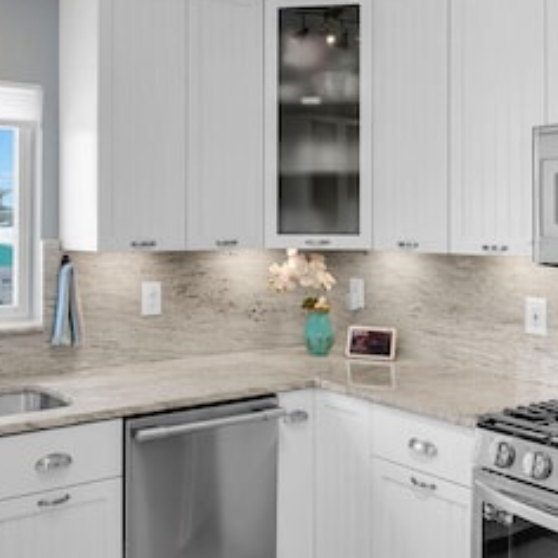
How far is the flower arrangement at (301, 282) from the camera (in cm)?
345.7
